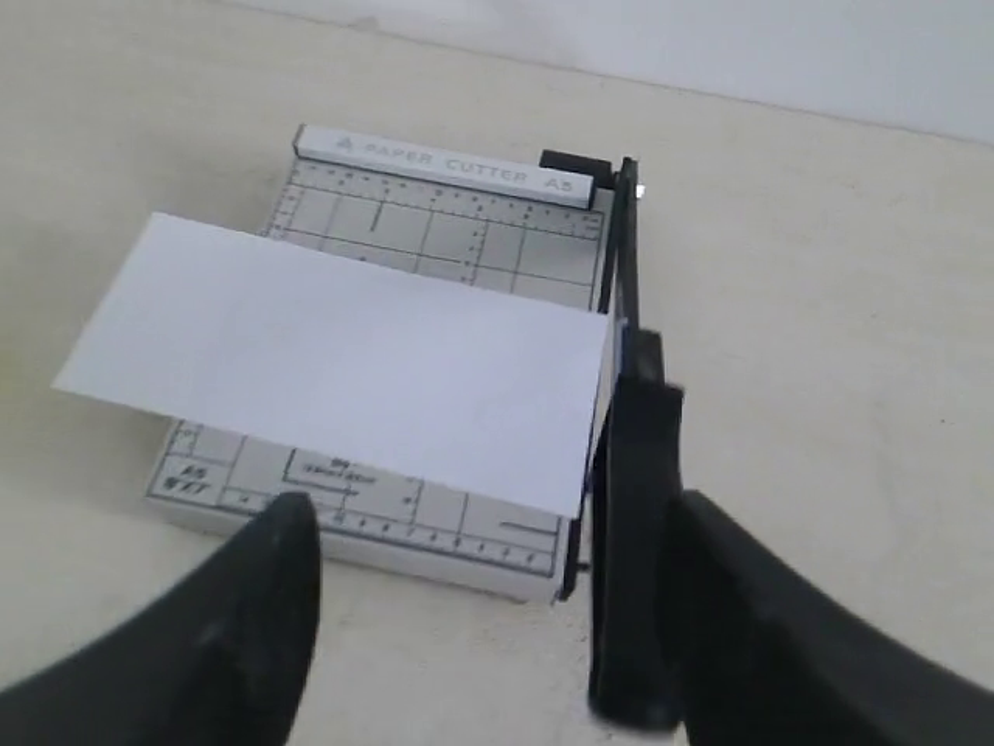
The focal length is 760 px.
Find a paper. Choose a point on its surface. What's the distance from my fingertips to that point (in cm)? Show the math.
Where the fingertips would meet: at (491, 543), depth ≈ 12.0 cm
Paper: at (342, 358), depth ≈ 36.0 cm
Forward = object depth − fingertip depth = 36.0 − 12.0 = 24.0 cm
Right of the fingertips ≈ -7.1 cm
Down from the fingertips ≈ -2.3 cm
Distance = √(forward² + right² + down²) = √(24.0² + (-7.1)² + (-2.3)²) = 25.1 cm
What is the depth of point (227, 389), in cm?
35.0
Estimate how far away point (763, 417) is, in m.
0.392
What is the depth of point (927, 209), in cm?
46.9
